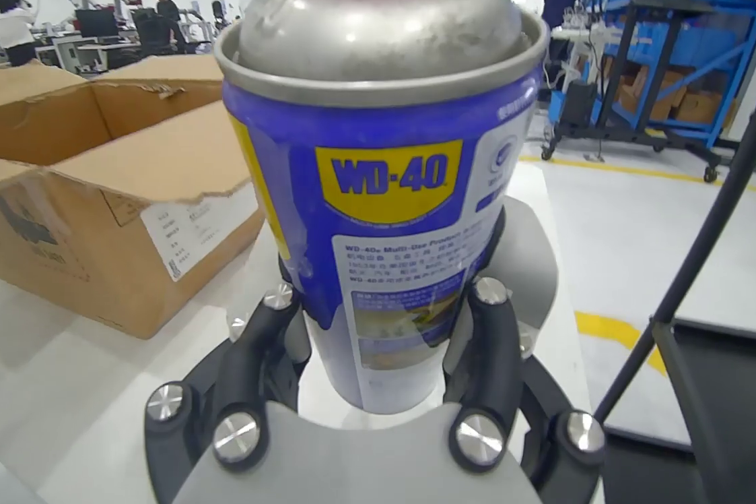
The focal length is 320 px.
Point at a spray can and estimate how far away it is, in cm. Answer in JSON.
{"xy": [384, 157], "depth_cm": 5.2}
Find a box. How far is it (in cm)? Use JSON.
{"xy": [87, 175], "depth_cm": 17.5}
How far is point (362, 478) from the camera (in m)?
0.053
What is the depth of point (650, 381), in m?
0.845
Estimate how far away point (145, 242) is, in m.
0.250
